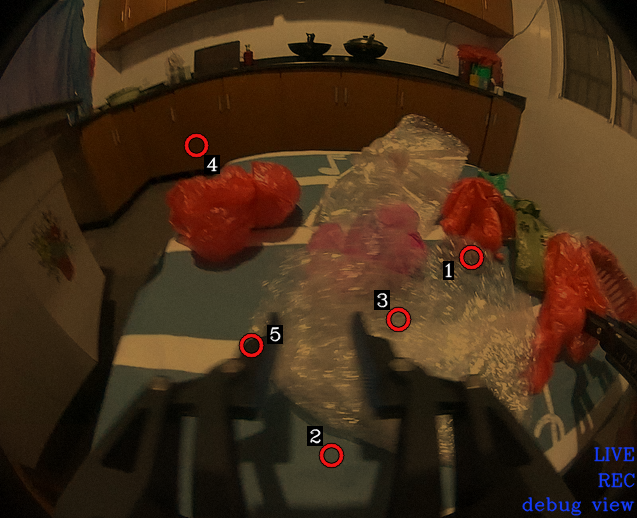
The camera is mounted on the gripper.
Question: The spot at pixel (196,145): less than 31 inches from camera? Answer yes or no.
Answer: no

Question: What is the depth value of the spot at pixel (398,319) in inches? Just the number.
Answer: 5.9

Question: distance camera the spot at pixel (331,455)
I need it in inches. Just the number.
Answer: 4.1

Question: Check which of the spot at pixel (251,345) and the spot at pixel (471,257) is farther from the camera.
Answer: spot at pixel (471,257)

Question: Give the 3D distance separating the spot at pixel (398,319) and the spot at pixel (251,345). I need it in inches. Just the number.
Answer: 3.9

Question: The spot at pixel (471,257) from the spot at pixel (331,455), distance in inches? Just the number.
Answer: 7.2

